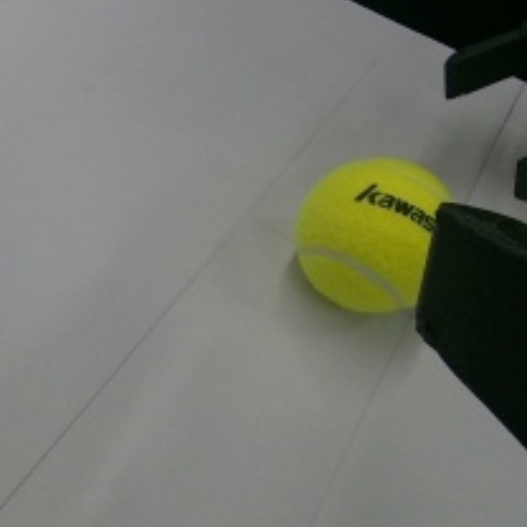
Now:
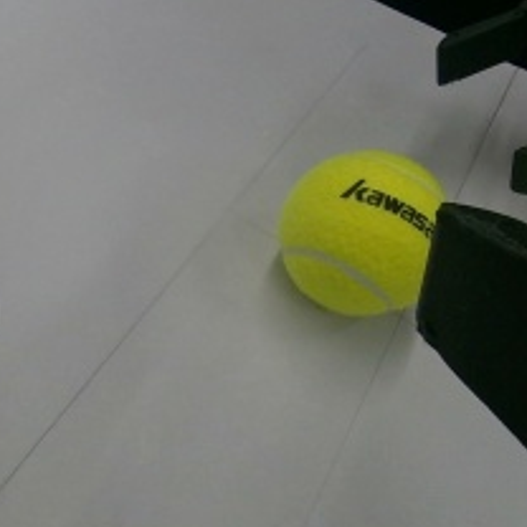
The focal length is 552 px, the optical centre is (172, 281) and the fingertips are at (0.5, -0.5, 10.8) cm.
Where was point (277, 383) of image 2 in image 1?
[292, 377]
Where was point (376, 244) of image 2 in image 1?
[387, 244]
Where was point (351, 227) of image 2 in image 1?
[363, 228]
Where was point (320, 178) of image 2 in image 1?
[334, 183]
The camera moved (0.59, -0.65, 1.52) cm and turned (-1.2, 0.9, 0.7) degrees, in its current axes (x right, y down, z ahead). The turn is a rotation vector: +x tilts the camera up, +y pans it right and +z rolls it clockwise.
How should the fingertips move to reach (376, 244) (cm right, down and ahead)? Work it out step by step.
In image 1: (387, 244)
Lens distortion: small
Corrected for the turn = (387, 244) rotated by (1.2, -0.9, -0.7) degrees = (377, 230)
Shift in y = 230 - 244 = -14 px
Pixels from centre = 230 - 281 = -51 px
Depth = (focal length * move down - pixels from centre * move ahead) / shift = (552 * (-0.65) - (-51) * 1.52) / (-14) = (-358.8 - (-77.52)) / (-14) = -281.28 / (-14) = 20.1 cm
Right of the camera = (x - centre x) * depth / focal length = (376 - 172) * 20.1 / 552 = 7.4 cm
Down from the camera = (y - centre y) * depth / focal length = (244 - 281) * 20.1 / 552 = -1.3 cm
Offset = (right, down, depth) - fingertips = (7.4, -1.3, 20.1) - (0.5, -0.5, 10.8) = (6.9, -0.8, 9.3) cm
Would closing now pinch that exact spot? no
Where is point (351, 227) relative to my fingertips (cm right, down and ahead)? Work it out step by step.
In image 1: (363, 228)
Lens distortion: small
Corrected for the turn = (363, 228) rotated by (1.2, -0.9, -0.7) degrees = (353, 214)
Shift in y = 214 - 227 = -13 px
Pixels from centre = 214 - 281 = -67 px
Depth = (focal length * move down - pixels from centre * move ahead) / shift = (552 * (-0.65) - (-67) * 1.52) / (-13) = (-358.8 - (-101.84)) / (-13) = -256.96 / (-13) = 19.8 cm
Right of the camera = (x - centre x) * depth / focal length = (351 - 172) * 19.8 / 552 = 6.4 cm
Down from the camera = (y - centre y) * depth / focal length = (227 - 281) * 19.8 / 552 = -1.9 cm
Offset = (right, down, depth) - fingertips = (6.4, -1.9, 19.8) - (0.5, -0.5, 10.8) = (5.9, -1.4, 9.0) cm
Would closing now pinch that exact spot? no
